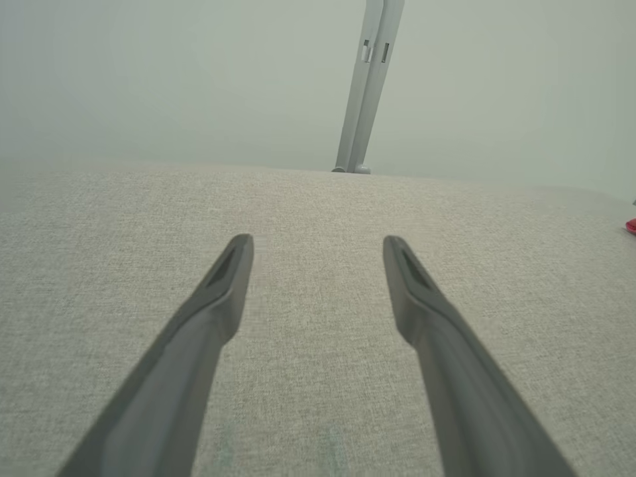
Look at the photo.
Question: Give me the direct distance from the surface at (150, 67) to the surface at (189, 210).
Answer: 42.7 centimeters

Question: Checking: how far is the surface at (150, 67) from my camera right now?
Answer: 55.1 centimeters

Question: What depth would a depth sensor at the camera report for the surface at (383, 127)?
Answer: 72.2 centimeters

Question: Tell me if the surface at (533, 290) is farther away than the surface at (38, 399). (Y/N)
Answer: Y

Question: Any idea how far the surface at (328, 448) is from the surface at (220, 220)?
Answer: 19.2 centimeters

